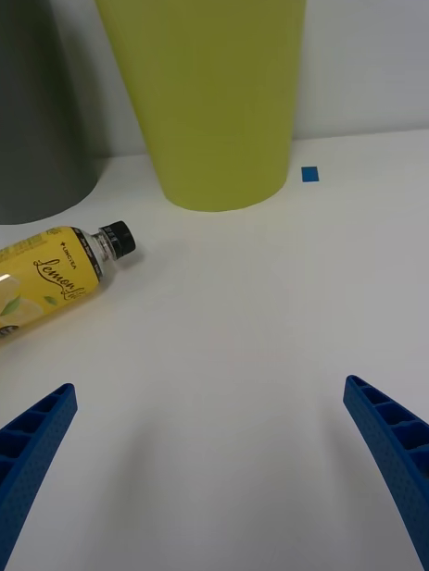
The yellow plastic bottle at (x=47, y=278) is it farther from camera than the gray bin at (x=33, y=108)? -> no
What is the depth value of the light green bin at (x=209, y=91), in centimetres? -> 31.2cm
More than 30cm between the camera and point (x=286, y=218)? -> yes
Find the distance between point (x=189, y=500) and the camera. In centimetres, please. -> 19.8cm
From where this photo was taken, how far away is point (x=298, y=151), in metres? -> 0.491m
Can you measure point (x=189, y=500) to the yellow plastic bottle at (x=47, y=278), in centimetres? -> 18.9cm
